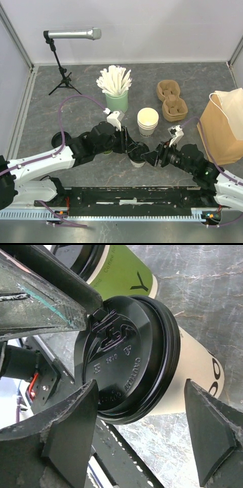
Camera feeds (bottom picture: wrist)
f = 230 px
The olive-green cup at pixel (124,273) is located 6 in from the end effector's fingertips.
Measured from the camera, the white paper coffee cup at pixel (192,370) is 6 in away.
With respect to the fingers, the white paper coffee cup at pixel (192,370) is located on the right.
